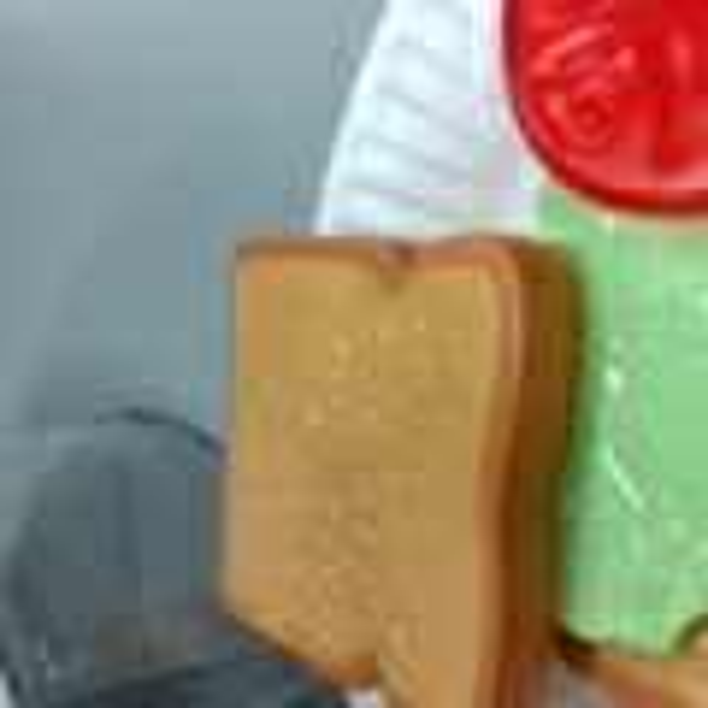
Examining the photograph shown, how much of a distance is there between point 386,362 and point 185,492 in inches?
4.48

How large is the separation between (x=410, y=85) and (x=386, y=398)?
0.061 metres

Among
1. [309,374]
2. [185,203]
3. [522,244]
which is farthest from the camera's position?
[185,203]

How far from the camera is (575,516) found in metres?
0.139

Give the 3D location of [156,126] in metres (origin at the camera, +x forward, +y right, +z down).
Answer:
(0.279, -0.070, -0.079)

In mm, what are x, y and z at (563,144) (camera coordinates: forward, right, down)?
(137, 28, -36)

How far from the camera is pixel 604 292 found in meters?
0.134

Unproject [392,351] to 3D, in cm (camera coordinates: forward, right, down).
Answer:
(15.3, 0.2, -0.5)

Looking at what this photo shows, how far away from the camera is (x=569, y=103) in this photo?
0.447 feet

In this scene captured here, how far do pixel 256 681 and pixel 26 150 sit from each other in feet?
0.772

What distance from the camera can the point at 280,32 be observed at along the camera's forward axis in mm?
240

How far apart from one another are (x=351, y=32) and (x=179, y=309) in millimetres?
94

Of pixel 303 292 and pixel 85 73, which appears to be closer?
pixel 303 292

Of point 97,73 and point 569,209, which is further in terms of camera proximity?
point 97,73

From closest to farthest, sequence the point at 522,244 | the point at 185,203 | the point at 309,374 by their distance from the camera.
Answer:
the point at 522,244, the point at 309,374, the point at 185,203

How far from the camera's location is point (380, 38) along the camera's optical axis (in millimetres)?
171

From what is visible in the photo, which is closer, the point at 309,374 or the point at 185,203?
the point at 309,374

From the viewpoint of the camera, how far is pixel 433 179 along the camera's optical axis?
6.78 inches

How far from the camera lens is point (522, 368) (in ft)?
0.436

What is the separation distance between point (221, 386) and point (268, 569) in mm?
81

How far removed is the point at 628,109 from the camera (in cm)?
13.0

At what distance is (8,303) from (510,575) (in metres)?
0.275

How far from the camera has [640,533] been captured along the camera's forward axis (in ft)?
0.429
